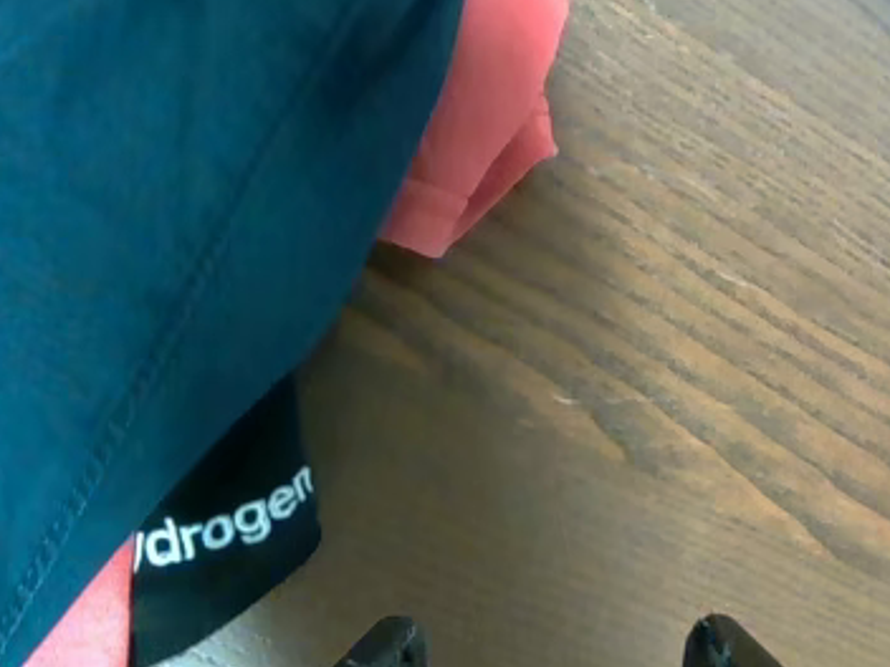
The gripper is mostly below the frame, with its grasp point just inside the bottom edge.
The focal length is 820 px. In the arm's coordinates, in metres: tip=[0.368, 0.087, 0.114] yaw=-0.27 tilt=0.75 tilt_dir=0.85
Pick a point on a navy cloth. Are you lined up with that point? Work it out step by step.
Navy cloth: pixel (89, 107)
Where the gripper would land if lowered vertically: (373, 592)
Error right in the image ~ -0.068 m
Error up in the image ~ 0.095 m
Image right, in the arm's axes = (cos(yaw), sin(yaw)) = (cos(-0.27), sin(-0.27)) = (0.964, -0.267)
Image up, in the arm's axes = (-sin(yaw), cos(yaw)) = (0.267, 0.964)
Move = error right * image right + error up * image up = -0.068 * (0.964, -0.267) + 0.095 * (0.267, 0.964) = (-0.040, 0.110) m
New position = tip + move = (0.368, 0.087) + (-0.040, 0.110) = (0.328, 0.197) m
Length of the move = sqrt((-0.040)**2 + 0.110**2) = 0.117 m
Lined up (within 0.02 m)? 0.117 >= 0.02, so no
